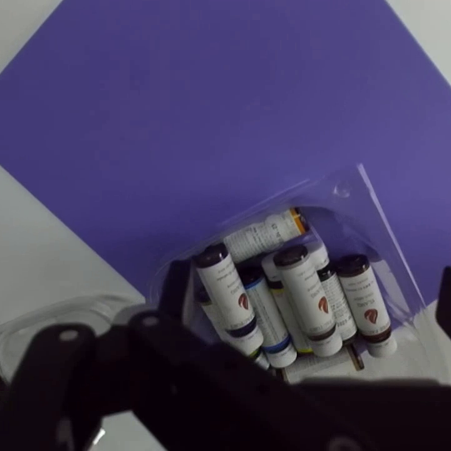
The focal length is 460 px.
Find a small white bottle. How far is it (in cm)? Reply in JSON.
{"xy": [292, 259], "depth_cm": 28.6}
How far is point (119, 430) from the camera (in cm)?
39.2
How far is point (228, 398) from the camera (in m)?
0.08
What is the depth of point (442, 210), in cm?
32.0
